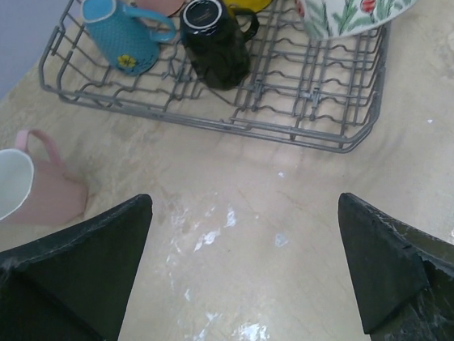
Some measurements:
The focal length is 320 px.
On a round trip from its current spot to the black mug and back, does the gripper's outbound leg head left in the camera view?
Yes
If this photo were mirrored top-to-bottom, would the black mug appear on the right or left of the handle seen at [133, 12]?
Right
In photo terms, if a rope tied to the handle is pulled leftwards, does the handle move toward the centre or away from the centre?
Away from the centre
